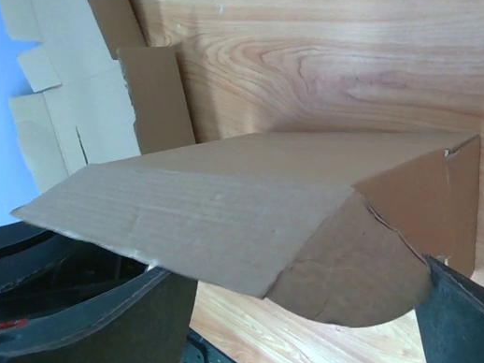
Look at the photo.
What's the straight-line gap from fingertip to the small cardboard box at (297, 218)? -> 3.5 cm.
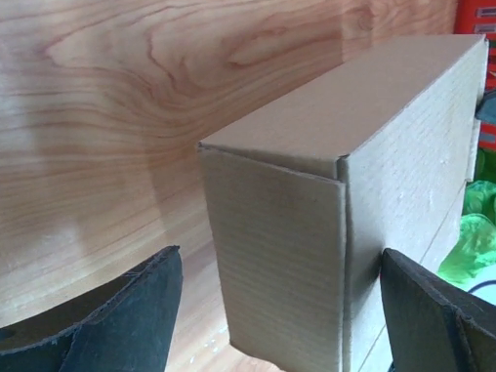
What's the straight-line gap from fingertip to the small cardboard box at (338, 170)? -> 5.0 cm.
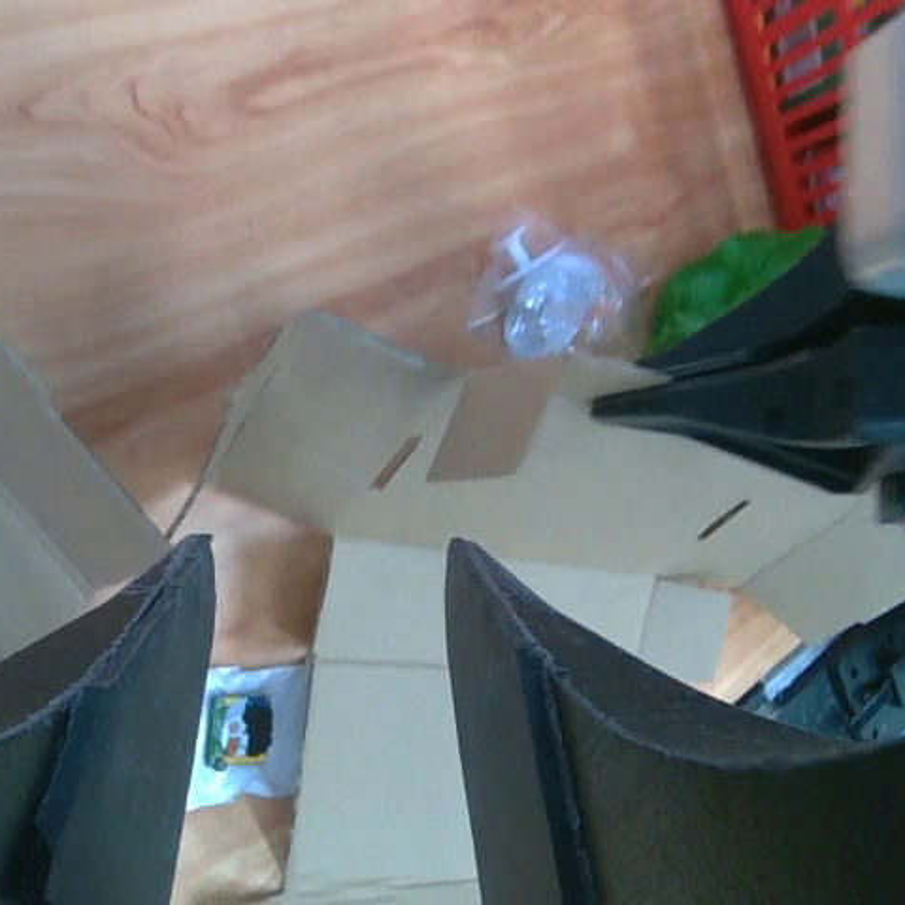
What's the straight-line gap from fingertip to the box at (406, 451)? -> 13.4 cm.
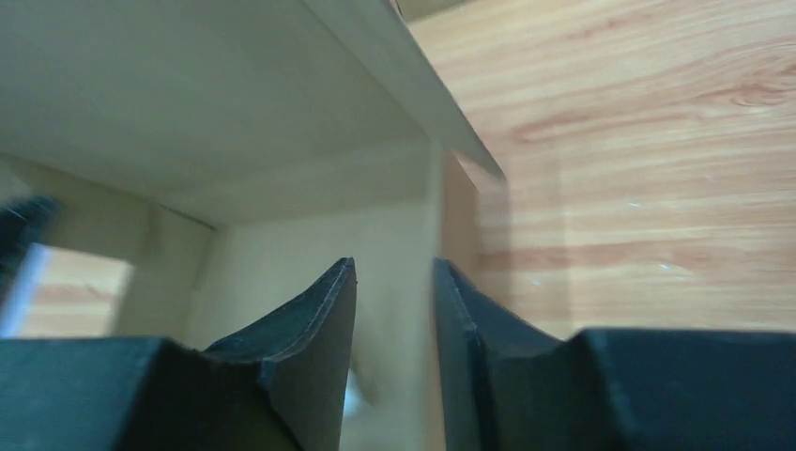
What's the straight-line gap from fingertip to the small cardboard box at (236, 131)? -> 12.6 cm.
